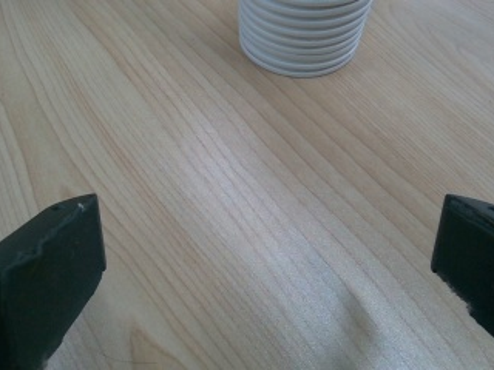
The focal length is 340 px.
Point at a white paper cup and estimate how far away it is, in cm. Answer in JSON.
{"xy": [300, 34], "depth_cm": 16.7}
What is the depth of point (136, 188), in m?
0.154
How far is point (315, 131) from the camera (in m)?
0.170
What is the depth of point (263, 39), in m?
0.179
